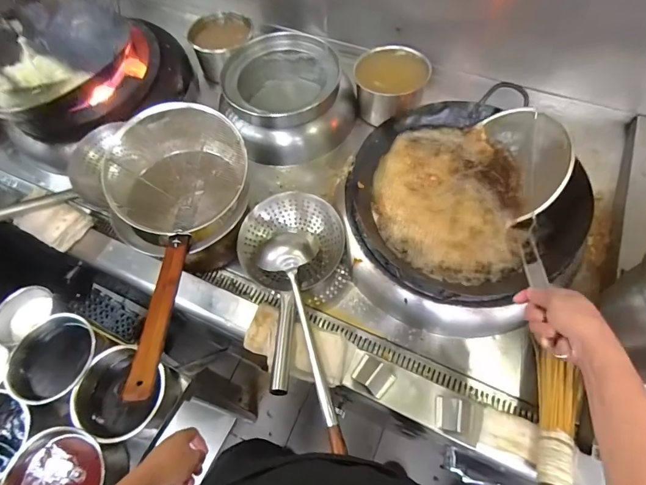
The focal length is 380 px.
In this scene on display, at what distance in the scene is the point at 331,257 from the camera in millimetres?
822

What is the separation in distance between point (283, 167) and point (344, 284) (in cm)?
39.6

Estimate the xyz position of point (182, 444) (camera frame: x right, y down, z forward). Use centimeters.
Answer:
(-21.0, 30.4, 57.3)

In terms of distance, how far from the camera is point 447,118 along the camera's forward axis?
2.670 ft

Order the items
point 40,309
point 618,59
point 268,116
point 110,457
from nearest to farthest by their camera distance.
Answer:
point 110,457 → point 40,309 → point 268,116 → point 618,59

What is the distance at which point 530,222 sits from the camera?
69.8 centimetres

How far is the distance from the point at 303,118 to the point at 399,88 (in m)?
0.252

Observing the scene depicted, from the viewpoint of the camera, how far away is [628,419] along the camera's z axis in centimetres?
39.9

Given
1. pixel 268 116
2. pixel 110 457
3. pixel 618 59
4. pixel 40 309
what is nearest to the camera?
pixel 110 457

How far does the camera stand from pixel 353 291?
2.777ft

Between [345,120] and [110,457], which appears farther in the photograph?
[345,120]

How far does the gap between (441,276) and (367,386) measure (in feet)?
0.783

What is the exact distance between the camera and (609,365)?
437mm

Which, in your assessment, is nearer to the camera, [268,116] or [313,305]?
[313,305]

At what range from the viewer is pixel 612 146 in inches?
38.54

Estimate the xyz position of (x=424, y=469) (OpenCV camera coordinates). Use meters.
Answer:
(0.339, 0.761, 1.283)

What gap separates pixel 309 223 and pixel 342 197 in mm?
96

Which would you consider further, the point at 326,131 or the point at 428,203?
the point at 326,131

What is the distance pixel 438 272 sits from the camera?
0.682 metres

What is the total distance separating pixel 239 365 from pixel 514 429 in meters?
1.032

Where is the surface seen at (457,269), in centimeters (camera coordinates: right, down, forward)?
(23.8, 4.7, 68.0)

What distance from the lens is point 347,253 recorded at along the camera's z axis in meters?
0.811

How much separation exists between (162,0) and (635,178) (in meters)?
1.566
